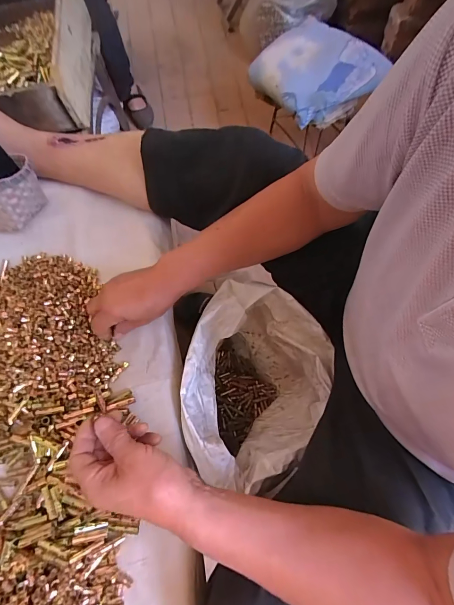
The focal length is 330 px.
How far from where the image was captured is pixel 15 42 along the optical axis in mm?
1019

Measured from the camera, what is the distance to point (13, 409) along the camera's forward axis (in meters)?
0.47

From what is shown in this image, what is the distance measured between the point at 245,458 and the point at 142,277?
30.7 centimetres

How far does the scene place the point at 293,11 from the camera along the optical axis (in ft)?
4.91

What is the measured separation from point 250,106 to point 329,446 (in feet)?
5.32

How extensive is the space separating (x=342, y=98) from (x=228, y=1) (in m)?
1.76

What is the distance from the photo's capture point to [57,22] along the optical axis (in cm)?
83.5

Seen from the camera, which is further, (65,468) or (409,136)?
(65,468)

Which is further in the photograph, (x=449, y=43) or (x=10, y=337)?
(x=10, y=337)

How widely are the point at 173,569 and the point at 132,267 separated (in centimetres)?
42.6

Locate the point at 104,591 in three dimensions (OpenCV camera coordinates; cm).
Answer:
(-14.3, 33.8, 38.7)

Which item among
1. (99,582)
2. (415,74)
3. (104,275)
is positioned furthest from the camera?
(104,275)

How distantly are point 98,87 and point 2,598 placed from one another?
1.41 meters

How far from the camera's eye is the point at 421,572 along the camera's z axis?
0.27m

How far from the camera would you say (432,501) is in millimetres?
382

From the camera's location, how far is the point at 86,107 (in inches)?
33.17

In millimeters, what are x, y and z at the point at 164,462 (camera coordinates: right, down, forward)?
(-59, 154, 318)

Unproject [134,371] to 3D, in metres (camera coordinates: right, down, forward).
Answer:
(-0.135, 0.103, 0.490)

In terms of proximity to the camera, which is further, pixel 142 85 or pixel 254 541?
pixel 142 85

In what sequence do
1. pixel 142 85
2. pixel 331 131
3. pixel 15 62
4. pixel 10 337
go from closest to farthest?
pixel 10 337
pixel 15 62
pixel 331 131
pixel 142 85

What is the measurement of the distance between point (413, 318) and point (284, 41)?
126.5cm

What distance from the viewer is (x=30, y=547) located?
0.40 meters

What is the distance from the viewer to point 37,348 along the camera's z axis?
0.47 m
